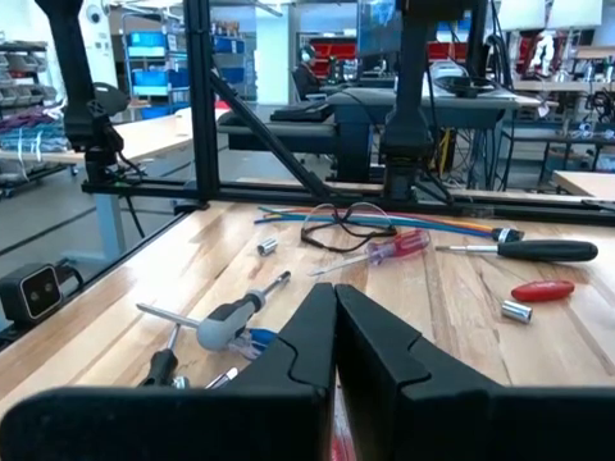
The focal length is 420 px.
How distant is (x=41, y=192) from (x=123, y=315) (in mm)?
3891

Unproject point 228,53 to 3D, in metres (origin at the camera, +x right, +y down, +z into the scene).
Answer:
(-0.811, -1.820, 4.249)

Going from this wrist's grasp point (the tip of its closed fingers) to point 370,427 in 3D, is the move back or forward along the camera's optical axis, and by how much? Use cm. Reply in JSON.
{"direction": "back", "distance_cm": 3.7}

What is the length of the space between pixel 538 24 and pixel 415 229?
8.975ft

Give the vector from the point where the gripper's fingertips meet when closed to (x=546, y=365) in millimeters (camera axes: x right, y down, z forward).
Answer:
(201, 98, 256)

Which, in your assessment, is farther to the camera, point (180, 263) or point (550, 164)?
point (550, 164)

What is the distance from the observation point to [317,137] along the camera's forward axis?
1119mm

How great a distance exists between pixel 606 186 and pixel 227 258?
3.151ft

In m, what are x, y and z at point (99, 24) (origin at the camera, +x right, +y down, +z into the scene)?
(-1.893, -1.868, 3.709)

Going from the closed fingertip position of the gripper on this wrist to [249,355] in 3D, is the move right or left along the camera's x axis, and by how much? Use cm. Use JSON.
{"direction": "left", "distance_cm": 5.8}

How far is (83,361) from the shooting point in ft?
1.17

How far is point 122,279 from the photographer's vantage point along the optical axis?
1.642 ft

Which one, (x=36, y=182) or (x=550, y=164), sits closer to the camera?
(x=550, y=164)

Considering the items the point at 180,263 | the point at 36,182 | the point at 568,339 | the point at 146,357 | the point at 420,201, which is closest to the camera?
the point at 146,357

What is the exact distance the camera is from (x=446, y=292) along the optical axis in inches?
18.97

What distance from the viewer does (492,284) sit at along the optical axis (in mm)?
500

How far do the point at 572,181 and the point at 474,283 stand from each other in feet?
2.48

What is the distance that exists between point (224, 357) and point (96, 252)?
2.44 metres

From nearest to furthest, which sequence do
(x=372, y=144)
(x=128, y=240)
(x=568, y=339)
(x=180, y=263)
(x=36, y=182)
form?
(x=568, y=339) < (x=180, y=263) < (x=372, y=144) < (x=128, y=240) < (x=36, y=182)

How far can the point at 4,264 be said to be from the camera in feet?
7.63

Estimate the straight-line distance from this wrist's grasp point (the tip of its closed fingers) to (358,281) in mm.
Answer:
402

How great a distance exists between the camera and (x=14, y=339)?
38.4 centimetres

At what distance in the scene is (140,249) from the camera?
0.59 m

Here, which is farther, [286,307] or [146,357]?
[286,307]

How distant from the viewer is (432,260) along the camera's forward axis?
0.56 meters

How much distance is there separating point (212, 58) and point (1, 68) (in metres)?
3.75

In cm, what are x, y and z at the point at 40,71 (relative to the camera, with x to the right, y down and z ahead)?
(-239.5, -142.9, 363.6)
